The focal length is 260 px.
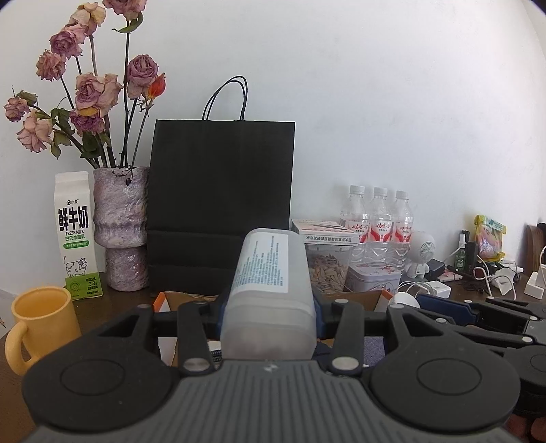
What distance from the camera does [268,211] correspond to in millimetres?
435

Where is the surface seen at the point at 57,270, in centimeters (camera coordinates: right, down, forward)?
(-58.6, 11.5, 50.7)

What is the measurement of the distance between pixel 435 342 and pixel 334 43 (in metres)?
0.66

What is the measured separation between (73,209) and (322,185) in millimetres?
509

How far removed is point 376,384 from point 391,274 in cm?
47.8

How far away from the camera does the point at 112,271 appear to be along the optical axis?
429 mm

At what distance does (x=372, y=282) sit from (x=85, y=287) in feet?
1.81

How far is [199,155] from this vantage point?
0.42m

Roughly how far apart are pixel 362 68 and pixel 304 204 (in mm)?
379

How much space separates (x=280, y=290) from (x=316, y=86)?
543 millimetres

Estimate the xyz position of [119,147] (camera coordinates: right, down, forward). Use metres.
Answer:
(-0.333, -0.178, 0.470)

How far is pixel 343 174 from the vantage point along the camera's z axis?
0.56 m

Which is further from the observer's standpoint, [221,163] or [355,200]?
[355,200]

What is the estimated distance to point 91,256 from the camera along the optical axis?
0.38m

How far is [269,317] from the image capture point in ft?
0.31

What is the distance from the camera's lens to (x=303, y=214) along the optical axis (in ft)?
1.85

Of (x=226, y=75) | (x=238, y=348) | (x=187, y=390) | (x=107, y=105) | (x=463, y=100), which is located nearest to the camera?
(x=187, y=390)

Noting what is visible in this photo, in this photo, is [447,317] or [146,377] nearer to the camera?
[146,377]

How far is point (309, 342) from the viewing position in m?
0.09

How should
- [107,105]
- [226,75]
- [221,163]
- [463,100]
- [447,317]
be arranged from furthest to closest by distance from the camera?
[463,100] → [226,75] → [221,163] → [107,105] → [447,317]

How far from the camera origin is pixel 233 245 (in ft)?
1.45

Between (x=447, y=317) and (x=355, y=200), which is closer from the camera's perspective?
(x=447, y=317)

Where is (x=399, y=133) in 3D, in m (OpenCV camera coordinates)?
(0.322, -0.239, 0.552)
